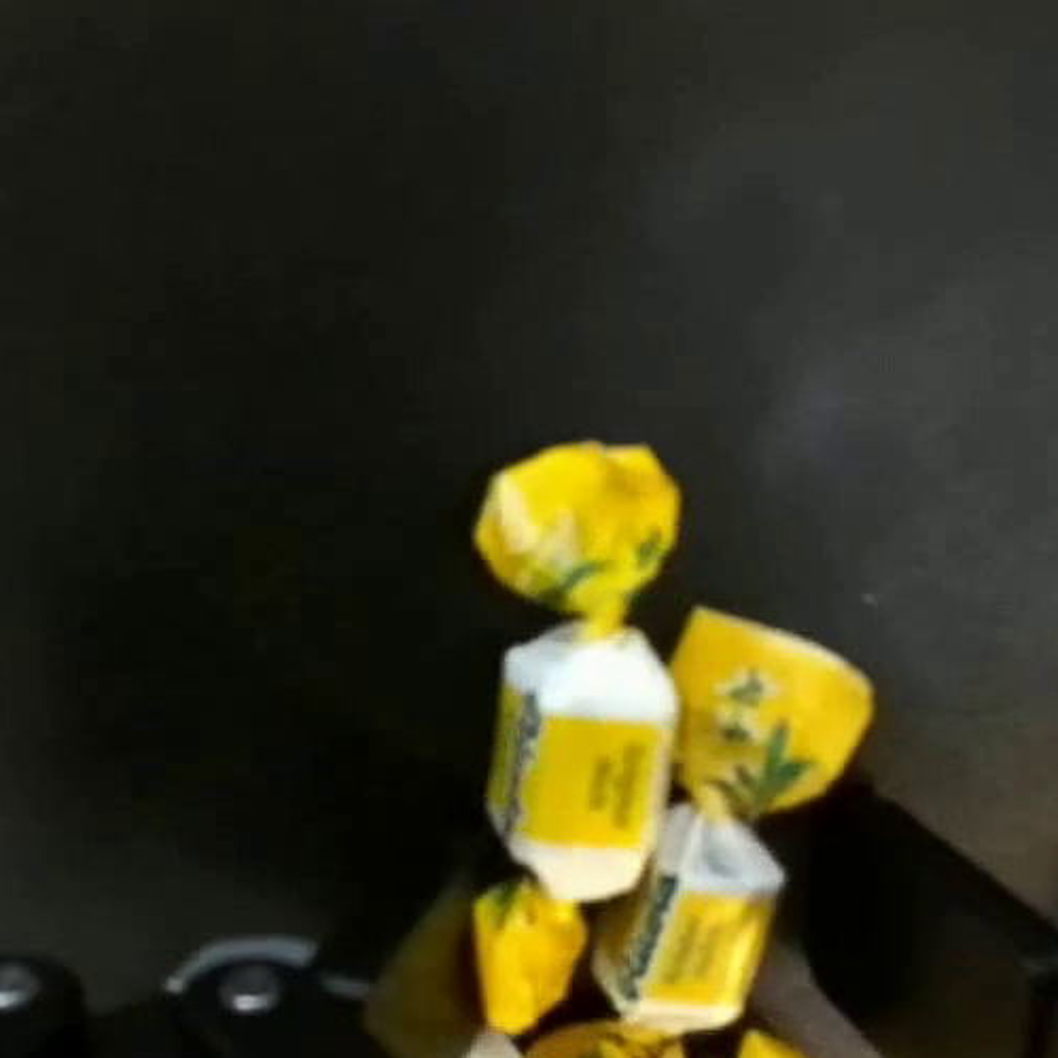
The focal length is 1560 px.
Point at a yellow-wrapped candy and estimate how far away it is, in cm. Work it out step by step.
Pixel: (779, 700)
Opposite edges: (657, 1029), (788, 635)
Size in the image = √((788 - 657)² + (1029 - 635)²) = 415 px
Physical size ≈ 4.0 cm
Depth = focal length × physical size / size in the image = 1560 × 4.0 / 415 = 15.0 cm
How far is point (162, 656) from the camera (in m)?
0.151
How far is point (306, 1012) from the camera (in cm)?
11.8
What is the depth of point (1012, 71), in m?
0.141
